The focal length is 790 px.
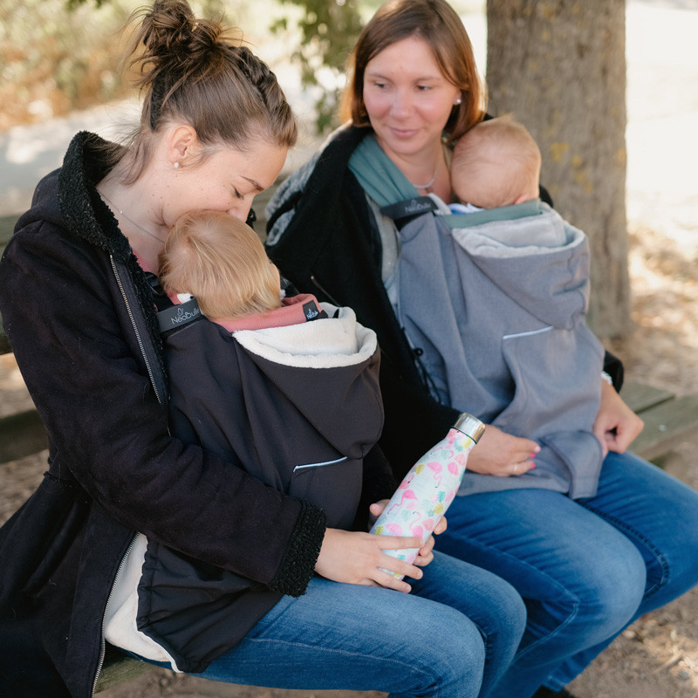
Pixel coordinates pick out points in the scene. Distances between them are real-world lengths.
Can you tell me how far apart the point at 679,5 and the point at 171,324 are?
16.4 m

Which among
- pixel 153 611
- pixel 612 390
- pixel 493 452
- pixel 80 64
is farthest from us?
pixel 80 64

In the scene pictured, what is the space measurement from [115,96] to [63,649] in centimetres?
1009

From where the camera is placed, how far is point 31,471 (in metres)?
3.66

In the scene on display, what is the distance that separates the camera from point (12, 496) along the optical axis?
3.43m

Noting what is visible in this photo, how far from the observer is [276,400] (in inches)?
67.8

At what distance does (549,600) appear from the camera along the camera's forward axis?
211 centimetres

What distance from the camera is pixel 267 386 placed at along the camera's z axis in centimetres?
171

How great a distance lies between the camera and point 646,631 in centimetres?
279

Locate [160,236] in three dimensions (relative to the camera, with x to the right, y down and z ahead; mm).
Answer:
(-452, -270, 1896)

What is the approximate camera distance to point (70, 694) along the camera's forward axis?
1695 mm

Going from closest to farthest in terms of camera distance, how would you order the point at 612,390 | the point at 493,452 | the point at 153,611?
the point at 153,611, the point at 493,452, the point at 612,390

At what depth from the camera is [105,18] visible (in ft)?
34.9

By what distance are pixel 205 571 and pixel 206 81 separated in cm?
107

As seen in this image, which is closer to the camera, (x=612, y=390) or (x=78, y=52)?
(x=612, y=390)

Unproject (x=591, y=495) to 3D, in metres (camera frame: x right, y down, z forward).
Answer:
(0.72, 0.43, 2.35)

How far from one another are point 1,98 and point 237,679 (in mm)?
10001

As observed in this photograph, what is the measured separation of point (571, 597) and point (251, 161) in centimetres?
137

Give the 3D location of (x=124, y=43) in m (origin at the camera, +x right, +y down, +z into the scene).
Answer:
(-0.56, -0.77, 1.99)

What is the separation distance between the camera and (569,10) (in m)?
3.68

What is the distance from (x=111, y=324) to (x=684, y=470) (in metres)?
2.68

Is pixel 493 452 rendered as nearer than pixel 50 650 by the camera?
No

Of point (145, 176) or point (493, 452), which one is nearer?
point (145, 176)
